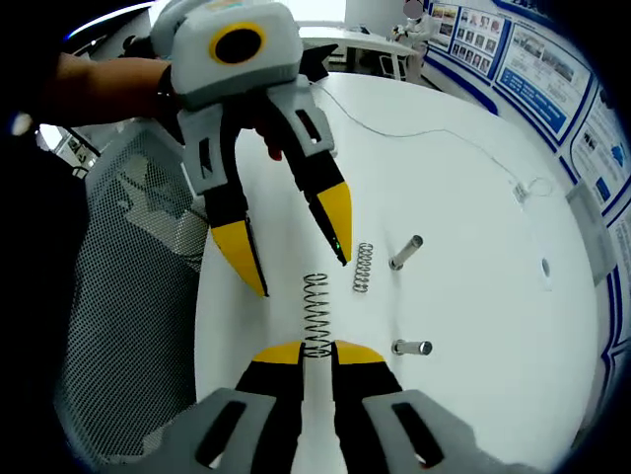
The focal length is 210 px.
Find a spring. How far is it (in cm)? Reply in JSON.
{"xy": [365, 254], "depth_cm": 22.3}
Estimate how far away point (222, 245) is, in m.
0.107
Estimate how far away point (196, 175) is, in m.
0.101
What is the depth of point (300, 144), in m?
0.114
